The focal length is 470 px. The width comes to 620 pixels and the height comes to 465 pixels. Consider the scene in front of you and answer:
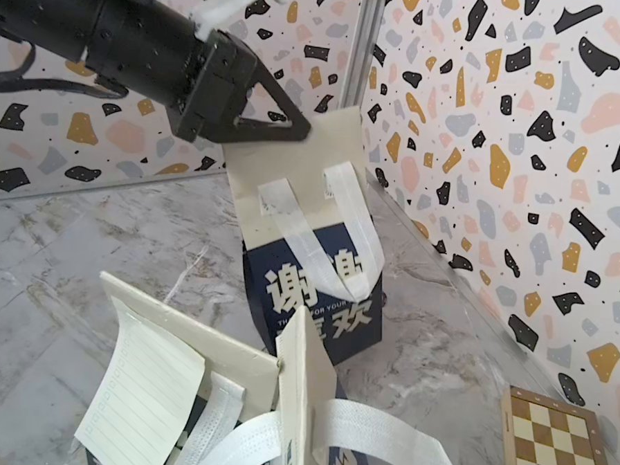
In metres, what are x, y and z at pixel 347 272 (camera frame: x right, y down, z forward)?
(0.039, 0.036, 0.448)

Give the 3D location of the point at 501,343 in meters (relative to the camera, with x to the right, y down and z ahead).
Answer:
(0.288, 0.155, 0.658)

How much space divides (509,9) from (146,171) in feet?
2.122

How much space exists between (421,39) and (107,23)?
0.595m

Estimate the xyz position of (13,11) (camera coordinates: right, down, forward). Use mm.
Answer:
(-157, -112, 282)

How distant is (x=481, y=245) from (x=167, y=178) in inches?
20.95

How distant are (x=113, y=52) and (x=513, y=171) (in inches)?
21.28

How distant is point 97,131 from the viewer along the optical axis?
2.626 feet

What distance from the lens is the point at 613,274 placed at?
1.760 feet

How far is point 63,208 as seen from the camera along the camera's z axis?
2.373 ft

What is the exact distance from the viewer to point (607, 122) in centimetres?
51.3

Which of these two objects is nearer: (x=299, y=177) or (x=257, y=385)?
(x=257, y=385)

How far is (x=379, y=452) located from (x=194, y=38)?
0.267 m

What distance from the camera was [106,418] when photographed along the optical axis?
0.367 meters

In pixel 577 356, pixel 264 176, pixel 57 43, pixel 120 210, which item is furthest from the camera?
pixel 120 210

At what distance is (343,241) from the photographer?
1.438ft

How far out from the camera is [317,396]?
27.2cm

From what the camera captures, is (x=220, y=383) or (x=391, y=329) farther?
(x=391, y=329)

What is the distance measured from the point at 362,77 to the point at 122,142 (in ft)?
1.456

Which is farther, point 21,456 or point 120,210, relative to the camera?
point 120,210

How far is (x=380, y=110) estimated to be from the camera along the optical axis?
2.943 ft

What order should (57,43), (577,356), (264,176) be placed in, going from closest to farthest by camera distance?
1. (57,43)
2. (264,176)
3. (577,356)

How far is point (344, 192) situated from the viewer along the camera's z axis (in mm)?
410
